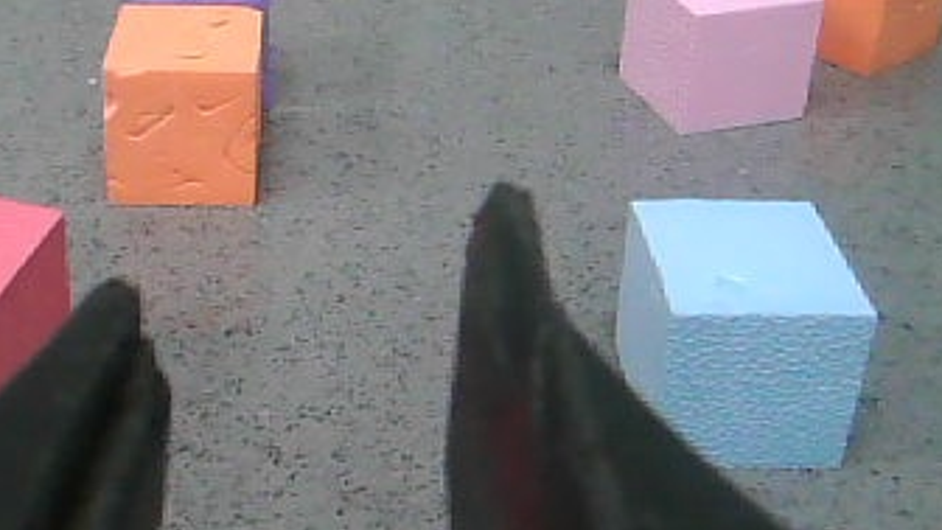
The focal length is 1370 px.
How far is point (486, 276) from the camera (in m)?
0.121
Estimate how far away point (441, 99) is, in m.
0.641
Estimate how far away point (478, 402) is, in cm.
11.7
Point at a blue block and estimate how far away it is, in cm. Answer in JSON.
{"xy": [744, 315], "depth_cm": 40.3}
